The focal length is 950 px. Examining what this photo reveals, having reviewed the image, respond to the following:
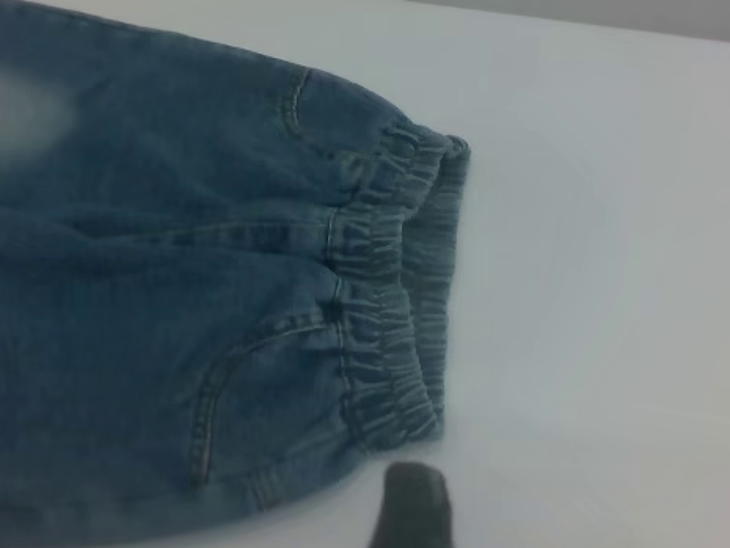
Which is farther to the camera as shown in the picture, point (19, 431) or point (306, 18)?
point (306, 18)

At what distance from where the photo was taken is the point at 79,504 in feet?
1.481

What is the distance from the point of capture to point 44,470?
0.455 metres

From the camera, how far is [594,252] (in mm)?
600

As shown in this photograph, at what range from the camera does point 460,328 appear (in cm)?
55.4

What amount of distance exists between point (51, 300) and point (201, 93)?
0.183 metres

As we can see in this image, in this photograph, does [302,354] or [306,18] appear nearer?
[302,354]

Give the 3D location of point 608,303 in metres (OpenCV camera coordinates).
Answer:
(0.144, 0.018, 0.574)

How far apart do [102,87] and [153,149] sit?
7.4 cm

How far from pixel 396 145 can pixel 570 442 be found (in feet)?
0.708

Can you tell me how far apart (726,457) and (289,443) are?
23.0 cm

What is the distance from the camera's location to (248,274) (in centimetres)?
51.5

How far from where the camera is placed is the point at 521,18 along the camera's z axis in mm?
751

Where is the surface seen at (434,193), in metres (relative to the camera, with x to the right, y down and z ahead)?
(0.043, -0.050, 0.601)

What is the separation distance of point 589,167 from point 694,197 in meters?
0.069

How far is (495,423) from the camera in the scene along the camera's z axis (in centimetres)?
51.5

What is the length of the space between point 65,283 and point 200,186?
0.326 ft

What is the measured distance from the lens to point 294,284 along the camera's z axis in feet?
1.688

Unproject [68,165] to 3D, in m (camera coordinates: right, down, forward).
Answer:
(-0.176, -0.064, 0.564)

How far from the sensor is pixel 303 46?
715 mm
